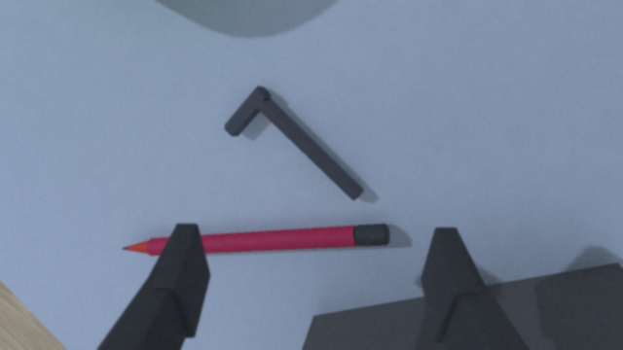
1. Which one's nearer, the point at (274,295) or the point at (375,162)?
point at (375,162)
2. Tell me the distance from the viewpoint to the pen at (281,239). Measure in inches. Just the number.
6.5
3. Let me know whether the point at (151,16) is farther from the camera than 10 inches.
no
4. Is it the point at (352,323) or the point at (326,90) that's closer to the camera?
point at (326,90)
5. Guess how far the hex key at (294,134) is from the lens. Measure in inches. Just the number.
5.7
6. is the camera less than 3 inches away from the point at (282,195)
no
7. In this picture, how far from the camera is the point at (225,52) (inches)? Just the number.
5.7
